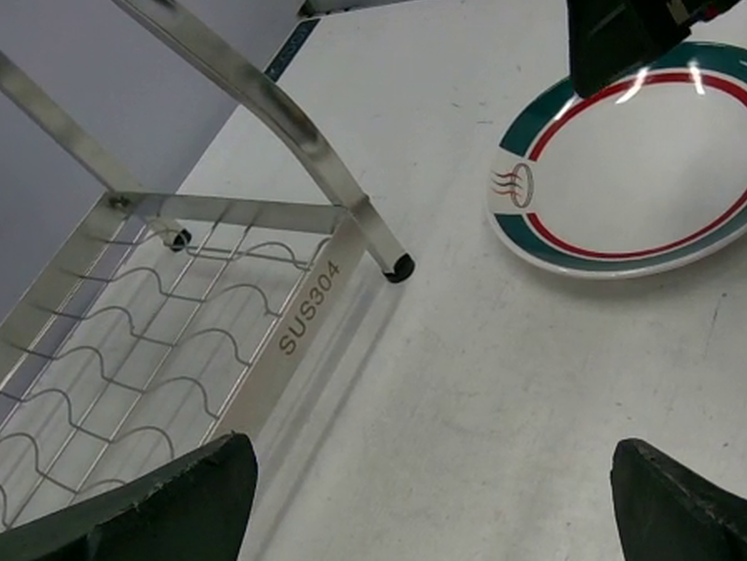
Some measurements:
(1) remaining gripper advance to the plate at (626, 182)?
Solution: About 28.5cm.
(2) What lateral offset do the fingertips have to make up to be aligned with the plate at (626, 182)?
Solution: Approximately 11.5cm right.
